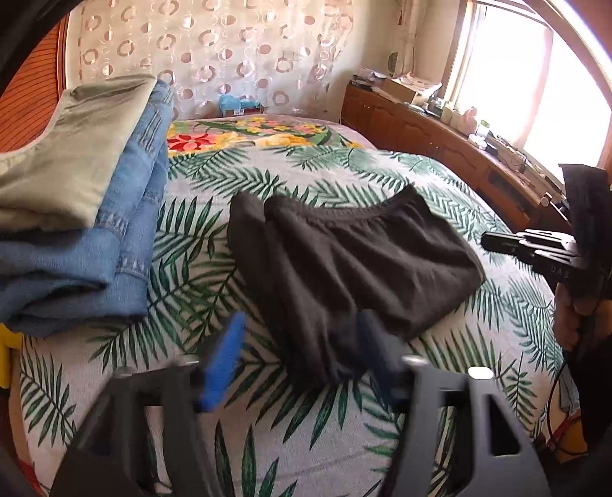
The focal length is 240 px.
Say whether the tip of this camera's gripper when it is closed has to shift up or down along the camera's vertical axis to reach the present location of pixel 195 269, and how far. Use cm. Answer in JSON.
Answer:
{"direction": "up", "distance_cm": 2.6}

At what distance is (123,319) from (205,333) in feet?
0.206

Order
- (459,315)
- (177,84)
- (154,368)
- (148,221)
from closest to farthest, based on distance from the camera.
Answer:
(154,368) < (148,221) < (459,315) < (177,84)

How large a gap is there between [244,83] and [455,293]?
1975mm

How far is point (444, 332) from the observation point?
0.523ft

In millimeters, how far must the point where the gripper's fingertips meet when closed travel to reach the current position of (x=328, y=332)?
18

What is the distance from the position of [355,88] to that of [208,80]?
4.012 feet

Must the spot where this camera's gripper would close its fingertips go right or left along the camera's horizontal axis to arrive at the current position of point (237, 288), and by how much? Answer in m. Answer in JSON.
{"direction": "left", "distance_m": 0.043}

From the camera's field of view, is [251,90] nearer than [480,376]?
No

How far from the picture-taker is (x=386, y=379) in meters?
0.070

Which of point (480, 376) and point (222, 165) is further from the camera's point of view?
point (222, 165)

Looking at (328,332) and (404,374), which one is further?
(328,332)

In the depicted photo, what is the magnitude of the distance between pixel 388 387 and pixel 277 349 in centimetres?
8.3

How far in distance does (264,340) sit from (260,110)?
74.46 inches

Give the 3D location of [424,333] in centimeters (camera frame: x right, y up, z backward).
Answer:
(9.4, -5.8, -15.7)

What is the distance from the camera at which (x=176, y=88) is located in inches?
49.17

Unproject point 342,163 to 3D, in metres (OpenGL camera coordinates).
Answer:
(0.059, 0.132, -0.310)

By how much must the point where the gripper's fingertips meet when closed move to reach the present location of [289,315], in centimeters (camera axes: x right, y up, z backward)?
(-0.6, 0.3, 0.2)

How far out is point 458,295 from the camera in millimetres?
165

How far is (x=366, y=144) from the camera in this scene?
1.129 metres

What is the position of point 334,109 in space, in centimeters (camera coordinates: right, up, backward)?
(31.1, 136.4, -185.5)

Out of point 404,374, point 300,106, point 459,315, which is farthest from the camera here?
point 300,106

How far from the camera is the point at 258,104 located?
156.3cm

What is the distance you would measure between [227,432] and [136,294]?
97 mm

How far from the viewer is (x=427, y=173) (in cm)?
36.2

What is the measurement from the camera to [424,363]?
69 mm

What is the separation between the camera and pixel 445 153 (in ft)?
3.756
